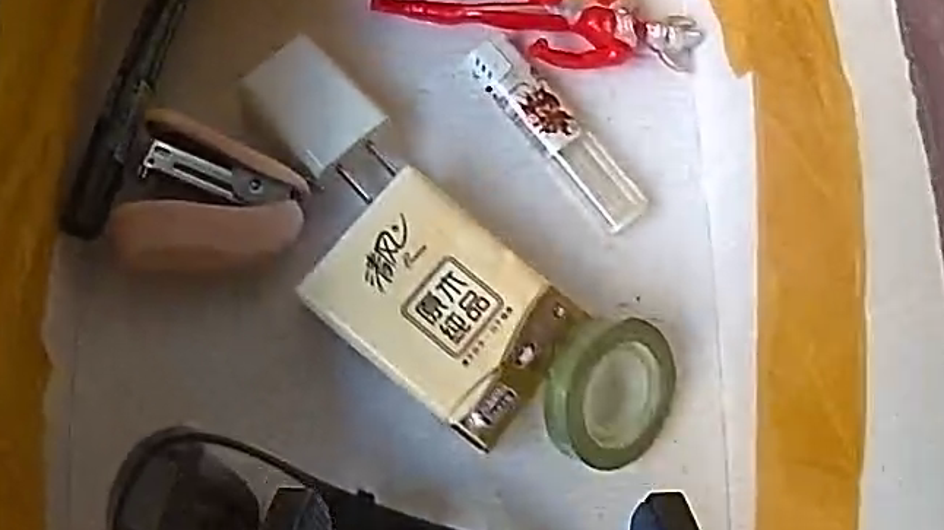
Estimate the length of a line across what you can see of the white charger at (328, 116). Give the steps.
True size ≈ 3.1 cm
Edge pixels: (290, 155), (357, 88)
Apparent size = √((357 − 290)² + (155 − 88)²) = 95 px
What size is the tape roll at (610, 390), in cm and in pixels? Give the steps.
True size ≈ 4.9 cm
Edge pixels: (575, 459), (645, 319)
Apparent size = √((645 − 575)² + (459 − 319)²) = 157 px
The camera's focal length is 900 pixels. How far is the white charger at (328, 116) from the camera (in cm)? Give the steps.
Depth = focal length × true size / apparent size = 900 × 3.1 / 95 = 29.4 cm
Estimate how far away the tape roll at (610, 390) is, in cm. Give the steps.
Depth = focal length × true size / apparent size = 900 × 4.9 / 157 = 28.1 cm
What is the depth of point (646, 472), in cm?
29.0
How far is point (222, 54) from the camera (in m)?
0.296
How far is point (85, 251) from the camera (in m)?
0.264
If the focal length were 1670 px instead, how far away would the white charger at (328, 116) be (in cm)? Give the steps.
Depth = focal length × true size / apparent size = 1670 × 3.1 / 95 = 54.5 cm
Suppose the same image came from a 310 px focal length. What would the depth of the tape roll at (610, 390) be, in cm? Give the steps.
Depth = focal length × true size / apparent size = 310 × 4.9 / 157 = 9.7 cm
